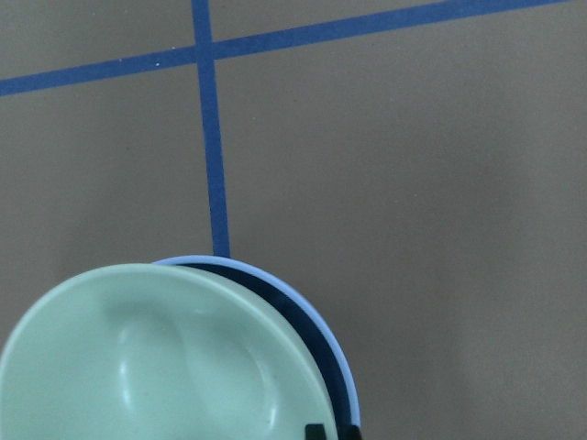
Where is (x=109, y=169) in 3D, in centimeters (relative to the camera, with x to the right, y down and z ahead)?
(-10.8, -2.9, 24.7)

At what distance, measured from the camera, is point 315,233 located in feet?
0.743

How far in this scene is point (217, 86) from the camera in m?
0.236

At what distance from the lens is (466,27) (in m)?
0.213

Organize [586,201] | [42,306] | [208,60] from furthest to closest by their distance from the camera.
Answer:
[208,60] > [586,201] > [42,306]

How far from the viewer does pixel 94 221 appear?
24.9 cm

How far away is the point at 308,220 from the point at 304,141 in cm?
4.2

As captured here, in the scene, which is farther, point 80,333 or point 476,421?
point 476,421

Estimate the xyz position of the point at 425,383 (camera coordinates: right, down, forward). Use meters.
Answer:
(0.067, 0.085, 0.216)

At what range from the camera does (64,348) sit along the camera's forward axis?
0.182 m

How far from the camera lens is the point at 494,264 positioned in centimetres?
21.1

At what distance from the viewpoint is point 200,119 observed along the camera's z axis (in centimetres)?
23.8

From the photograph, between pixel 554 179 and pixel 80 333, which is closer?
pixel 80 333

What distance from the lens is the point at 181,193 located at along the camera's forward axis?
0.786 ft

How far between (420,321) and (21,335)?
0.597 feet

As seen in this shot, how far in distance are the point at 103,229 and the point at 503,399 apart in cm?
23.4

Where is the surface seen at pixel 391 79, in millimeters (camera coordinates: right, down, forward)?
(51, -72, 220)

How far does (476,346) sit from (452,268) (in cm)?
4.1

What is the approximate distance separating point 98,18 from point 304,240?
0.586 ft

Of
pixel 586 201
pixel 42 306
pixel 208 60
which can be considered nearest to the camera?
pixel 42 306

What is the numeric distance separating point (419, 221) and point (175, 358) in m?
0.136

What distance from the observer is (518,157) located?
0.209m
